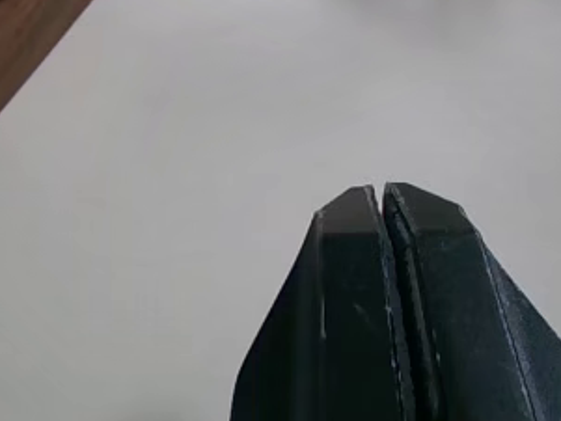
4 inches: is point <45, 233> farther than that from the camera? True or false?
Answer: True
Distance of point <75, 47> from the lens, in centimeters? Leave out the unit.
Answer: 22.7
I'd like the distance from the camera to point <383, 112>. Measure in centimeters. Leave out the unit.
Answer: 21.0
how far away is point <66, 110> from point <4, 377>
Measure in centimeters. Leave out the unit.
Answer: 8.5
